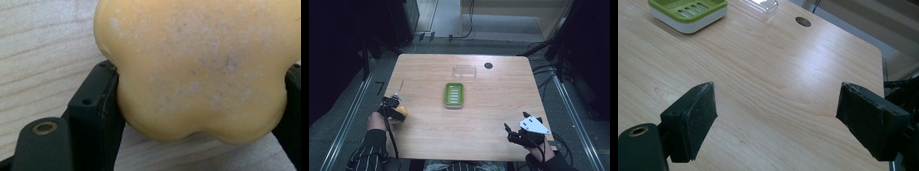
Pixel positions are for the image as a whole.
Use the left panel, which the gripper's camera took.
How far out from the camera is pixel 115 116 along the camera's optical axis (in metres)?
0.085

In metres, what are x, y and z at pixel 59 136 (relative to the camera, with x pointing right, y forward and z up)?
(-0.021, 0.067, -0.012)

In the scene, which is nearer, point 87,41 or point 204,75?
point 204,75

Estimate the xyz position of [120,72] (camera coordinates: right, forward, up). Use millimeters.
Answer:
(-8, 80, 4)

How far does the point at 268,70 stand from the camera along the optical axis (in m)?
0.074

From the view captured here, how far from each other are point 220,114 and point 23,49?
0.084m

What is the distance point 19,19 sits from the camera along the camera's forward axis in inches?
4.42

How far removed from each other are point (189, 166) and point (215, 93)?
0.050 m

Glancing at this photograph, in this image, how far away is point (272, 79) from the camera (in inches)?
2.93

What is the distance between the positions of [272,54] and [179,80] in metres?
0.026

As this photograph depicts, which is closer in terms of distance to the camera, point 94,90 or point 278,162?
point 94,90

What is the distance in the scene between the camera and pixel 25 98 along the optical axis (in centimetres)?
11.8

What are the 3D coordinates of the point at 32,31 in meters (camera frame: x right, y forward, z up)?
(-0.047, 0.113, 0.022)

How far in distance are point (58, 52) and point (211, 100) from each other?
68mm

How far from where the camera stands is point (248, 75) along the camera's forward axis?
2.91 inches

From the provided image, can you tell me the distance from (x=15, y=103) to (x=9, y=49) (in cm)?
2.2

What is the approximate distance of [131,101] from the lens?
0.080 metres

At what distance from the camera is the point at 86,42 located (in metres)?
0.110

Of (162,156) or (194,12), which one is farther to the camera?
(162,156)

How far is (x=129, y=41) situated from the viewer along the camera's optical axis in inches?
2.96
